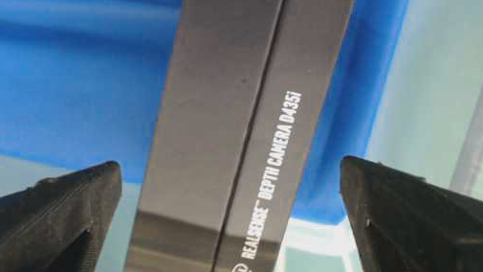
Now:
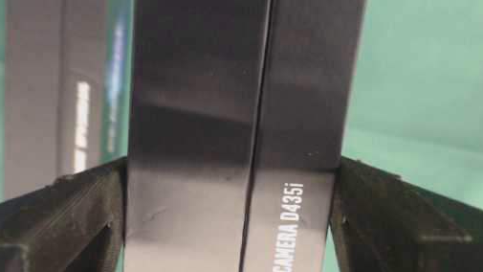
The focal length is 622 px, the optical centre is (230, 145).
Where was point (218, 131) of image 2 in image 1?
out of view
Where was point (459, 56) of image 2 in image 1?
out of view
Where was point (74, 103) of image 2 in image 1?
out of view
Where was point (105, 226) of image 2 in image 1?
on the gripper
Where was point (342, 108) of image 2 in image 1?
moved
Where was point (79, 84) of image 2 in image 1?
out of view
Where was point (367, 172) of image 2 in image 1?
on the gripper
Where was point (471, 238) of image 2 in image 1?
on the gripper
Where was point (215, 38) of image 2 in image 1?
out of view
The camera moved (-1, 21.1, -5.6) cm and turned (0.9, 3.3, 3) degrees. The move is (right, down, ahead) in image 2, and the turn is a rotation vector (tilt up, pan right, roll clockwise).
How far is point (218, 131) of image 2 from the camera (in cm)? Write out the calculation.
In image 1: out of view, so can't triangulate
Estimated depth ≈ 14.6 cm
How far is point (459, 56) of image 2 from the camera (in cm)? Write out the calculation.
In image 1: out of view, so can't triangulate
Estimated depth ≈ 43.0 cm
